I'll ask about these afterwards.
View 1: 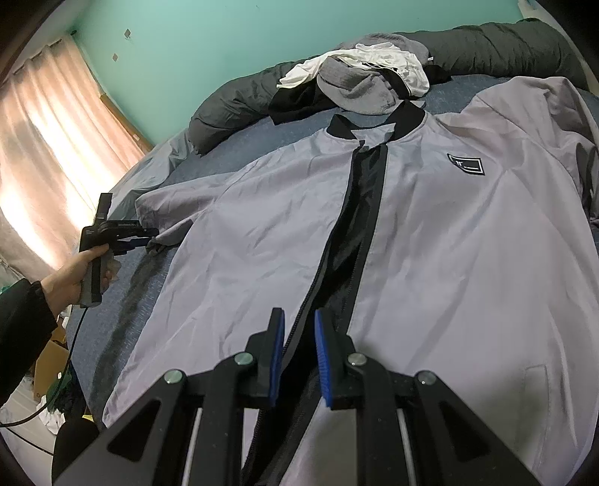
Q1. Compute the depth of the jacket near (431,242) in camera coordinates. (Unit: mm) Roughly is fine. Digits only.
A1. 169

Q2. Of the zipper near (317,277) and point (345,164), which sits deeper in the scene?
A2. point (345,164)

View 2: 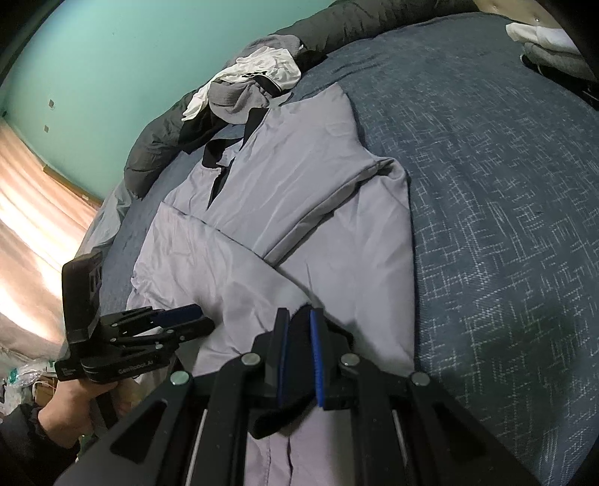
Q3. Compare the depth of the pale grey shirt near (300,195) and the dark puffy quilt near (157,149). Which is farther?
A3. dark puffy quilt

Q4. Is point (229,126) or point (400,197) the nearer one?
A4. point (400,197)

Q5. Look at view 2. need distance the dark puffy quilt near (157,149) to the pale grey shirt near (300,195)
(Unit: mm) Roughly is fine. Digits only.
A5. 947

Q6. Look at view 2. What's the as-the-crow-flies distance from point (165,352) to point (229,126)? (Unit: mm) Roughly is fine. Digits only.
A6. 658

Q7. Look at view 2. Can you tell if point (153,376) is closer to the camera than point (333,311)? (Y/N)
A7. N.

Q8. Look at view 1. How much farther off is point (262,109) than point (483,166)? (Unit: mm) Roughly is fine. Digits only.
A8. 564

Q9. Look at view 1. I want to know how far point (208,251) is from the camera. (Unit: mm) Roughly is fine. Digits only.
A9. 295

